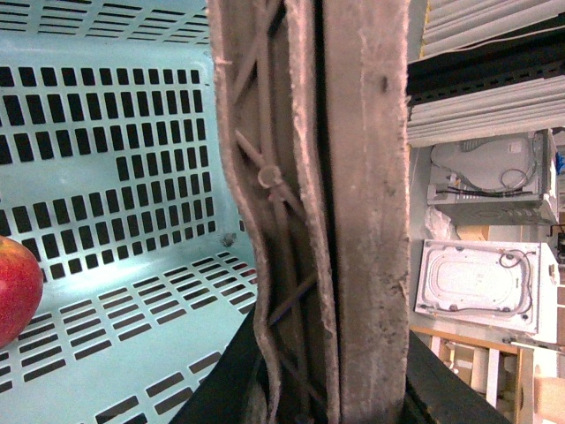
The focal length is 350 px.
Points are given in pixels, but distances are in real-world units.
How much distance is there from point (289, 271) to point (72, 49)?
0.269m

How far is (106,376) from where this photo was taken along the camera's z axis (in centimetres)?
22.1

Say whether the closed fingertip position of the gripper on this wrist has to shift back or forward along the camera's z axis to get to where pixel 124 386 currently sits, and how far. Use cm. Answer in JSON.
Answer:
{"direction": "forward", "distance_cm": 11.2}

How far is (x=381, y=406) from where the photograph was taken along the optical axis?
0.215 feet

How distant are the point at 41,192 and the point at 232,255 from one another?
169 millimetres

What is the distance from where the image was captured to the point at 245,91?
71 millimetres

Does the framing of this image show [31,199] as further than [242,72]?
Yes

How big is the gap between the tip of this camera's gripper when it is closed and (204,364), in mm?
158

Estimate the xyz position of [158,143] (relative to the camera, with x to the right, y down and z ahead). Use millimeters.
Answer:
(-110, -64, 311)

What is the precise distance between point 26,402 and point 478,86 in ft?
2.591

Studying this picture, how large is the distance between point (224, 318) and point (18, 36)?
0.239 metres

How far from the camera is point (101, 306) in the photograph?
11.20 inches

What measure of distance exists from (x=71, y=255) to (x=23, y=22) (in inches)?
6.63

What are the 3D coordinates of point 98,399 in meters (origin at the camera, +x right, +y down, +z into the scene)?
(-0.109, 0.108, 0.206)

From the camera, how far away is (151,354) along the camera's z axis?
236 mm

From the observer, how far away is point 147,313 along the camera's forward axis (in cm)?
27.4

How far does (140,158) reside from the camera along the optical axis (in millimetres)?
304

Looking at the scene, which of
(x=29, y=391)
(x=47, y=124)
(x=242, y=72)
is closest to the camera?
(x=242, y=72)

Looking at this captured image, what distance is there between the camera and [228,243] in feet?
1.219

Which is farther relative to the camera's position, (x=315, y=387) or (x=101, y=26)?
(x=101, y=26)

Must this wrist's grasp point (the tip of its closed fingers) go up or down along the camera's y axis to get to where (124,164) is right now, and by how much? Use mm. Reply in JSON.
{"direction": "up", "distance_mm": 65}

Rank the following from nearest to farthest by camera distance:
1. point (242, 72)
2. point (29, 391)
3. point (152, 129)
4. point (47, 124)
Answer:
point (242, 72) < point (29, 391) < point (47, 124) < point (152, 129)

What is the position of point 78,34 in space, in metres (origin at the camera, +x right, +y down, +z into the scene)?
(-0.143, -0.127, 0.245)

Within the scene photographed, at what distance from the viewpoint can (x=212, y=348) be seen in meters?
0.240

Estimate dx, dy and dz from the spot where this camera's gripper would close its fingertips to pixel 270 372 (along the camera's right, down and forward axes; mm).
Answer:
(-11, 10, -32)

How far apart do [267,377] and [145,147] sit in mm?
276
